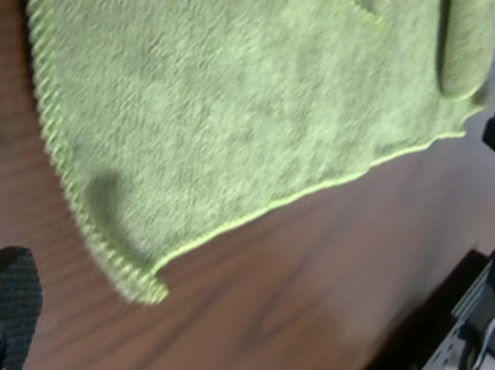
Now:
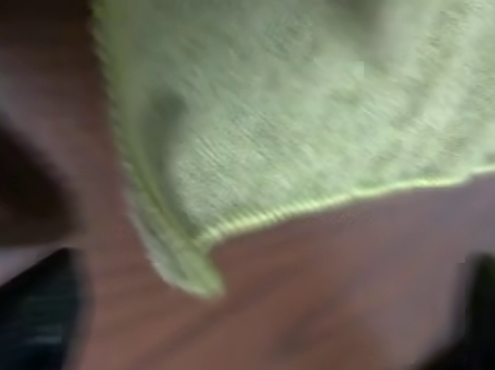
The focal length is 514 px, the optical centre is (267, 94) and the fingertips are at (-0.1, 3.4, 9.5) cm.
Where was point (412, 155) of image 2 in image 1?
[311, 164]
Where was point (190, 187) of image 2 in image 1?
[139, 231]
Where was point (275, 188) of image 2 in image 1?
[204, 216]
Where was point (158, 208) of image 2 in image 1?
[116, 250]
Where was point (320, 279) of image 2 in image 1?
[264, 278]
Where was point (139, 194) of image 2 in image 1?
[100, 244]
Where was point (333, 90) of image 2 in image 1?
[230, 135]
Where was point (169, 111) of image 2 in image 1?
[109, 182]
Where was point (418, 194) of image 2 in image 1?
[328, 193]
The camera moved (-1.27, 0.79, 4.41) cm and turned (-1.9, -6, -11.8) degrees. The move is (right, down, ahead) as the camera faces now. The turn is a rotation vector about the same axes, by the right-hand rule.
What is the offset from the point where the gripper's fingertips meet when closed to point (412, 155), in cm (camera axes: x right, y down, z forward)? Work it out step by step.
Same point in image 1: (311, 164)
Lens distortion: small
With the camera's turn undone = (311, 164) rotated by (1.9, 6, 11.8) degrees = (351, 161)
Disparity in x = 351 - 412 = -61 px
Pixels from centre = 351 - 267 = 84 px
Depth = (focal length · move right - pixels from centre · move ahead) / disparity = (514 · (-1.27) - 84 · 4.41) / (-61) = (-652.78 - 370.44) / (-61) = -1023.22 / (-61) = 16.8 cm
Right of the camera = (x - centre x) · depth / focal length = (412 - 267) · 16.8 / 514 = 4.7 cm
Down from the camera = (y - centre y) · depth / focal length = (155 - 94) · 16.8 / 514 = 2.0 cm
Offset = (right, down, depth) - fingertips = (4.7, 2.0, 16.8) - (-0.1, 3.4, 9.5) = (4.8, -1.4, 7.3) cm
Between the fingers? no
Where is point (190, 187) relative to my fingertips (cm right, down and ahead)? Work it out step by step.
Same point in image 1: (139, 231)
Lens distortion: small, but the point shifts too little to triangulate reliably
Depth ≈ 11.0 cm
Right of the camera = (x - centre x) · depth / focal length = (190 - 267) · 11.0 / 514 = -1.6 cm
Down from the camera = (y - centre y) · depth / focal length = (187 - 94) · 11.0 / 514 = 2.0 cm
Offset = (right, down, depth) - fingertips = (-1.6, 2.0, 11.0) - (-0.1, 3.4, 9.5) = (-1.5, -1.4, 1.5) cm
Between the fingers? no
